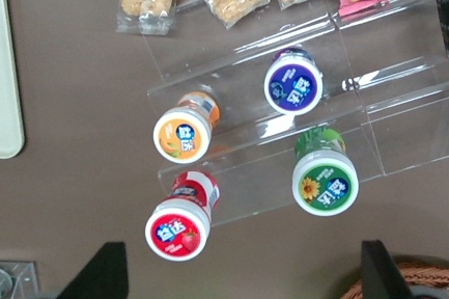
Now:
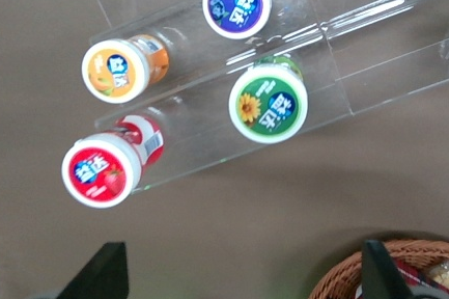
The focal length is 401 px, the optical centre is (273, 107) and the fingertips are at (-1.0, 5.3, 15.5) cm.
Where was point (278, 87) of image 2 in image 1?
[336, 174]
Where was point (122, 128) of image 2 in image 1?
[190, 188]
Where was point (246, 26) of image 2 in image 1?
[301, 105]
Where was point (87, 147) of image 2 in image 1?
[168, 214]
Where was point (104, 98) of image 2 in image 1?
[171, 159]
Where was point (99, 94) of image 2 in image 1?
[167, 156]
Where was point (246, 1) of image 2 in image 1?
[302, 85]
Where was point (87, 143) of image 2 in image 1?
[168, 210]
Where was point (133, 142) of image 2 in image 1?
[202, 205]
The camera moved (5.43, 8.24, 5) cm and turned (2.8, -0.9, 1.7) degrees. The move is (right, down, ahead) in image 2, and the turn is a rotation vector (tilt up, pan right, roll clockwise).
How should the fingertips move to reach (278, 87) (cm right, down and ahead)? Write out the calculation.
In image 1: (336, 174)
Lens distortion: small
Corrected for the turn = (336, 174) rotated by (-2.8, 0.9, -1.7) degrees = (345, 193)
Parallax in y = 193 - 87 = 106 px
Pixels from centre = 193 - 107 = 86 px
Depth = (focal length × move down - pixels from centre × move ahead) / parallax = (401 × 8.24 - 86 × 5) / 106 = (3304.24 - 430) / 106 = 2874.24 / 106 = 27.1 cm
Right of the camera = (x - centre x) × depth / focal length = (278 - 273) × 27.1 / 401 = 0.3 cm
Down from the camera = (y - centre y) × depth / focal length = (87 - 107) × 27.1 / 401 = -1.4 cm
Offset = (right, down, depth) - fingertips = (0.3, -1.4, 27.1) - (-1.0, 5.3, 15.5) = (1.3, -6.7, 11.6) cm
Between the fingers? no
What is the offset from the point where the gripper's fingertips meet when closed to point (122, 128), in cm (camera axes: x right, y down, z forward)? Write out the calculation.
In image 1: (190, 188)
Lens distortion: small
Corrected for the turn = (190, 188) rotated by (-2.8, 0.9, -1.7) degrees = (198, 211)
Parallax in y = 211 - 128 = 83 px
Pixels from centre = 211 - 107 = 104 px
Depth = (focal length × move down - pixels from centre × move ahead) / parallax = (401 × 8.24 - 104 × 5) / 83 = (3304.24 - 520) / 83 = 2784.24 / 83 = 33.5 cm
Right of the camera = (x - centre x) × depth / focal length = (122 - 273) × 33.5 / 401 = -12.6 cm
Down from the camera = (y - centre y) × depth / focal length = (128 - 107) × 33.5 / 401 = 1.8 cm
Offset = (right, down, depth) - fingertips = (-12.6, 1.8, 33.5) - (-1.0, 5.3, 15.5) = (-11.6, -3.5, 18.0) cm
Between the fingers? no
